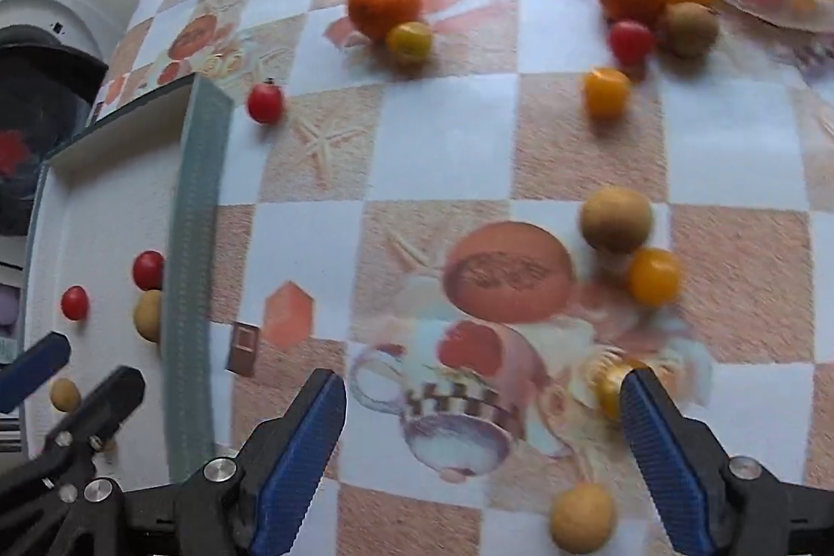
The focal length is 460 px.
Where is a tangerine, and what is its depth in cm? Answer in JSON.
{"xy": [384, 4], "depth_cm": 19.6}
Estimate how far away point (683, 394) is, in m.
0.16
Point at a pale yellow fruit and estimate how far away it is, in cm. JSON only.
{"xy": [583, 518], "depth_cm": 13.8}
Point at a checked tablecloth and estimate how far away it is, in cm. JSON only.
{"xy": [739, 165], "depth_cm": 17.2}
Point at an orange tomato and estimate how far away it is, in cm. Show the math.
Location: (654, 276)
Edges: (654, 248), (654, 309)
Apparent span = 309 − 248 = 61 px
Real span ≈ 2.2 cm
Distance = focal length × real span ÷ apparent span = 460 × 2.2 ÷ 61 = 16.6 cm
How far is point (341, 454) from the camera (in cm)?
18.2
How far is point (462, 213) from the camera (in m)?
0.19
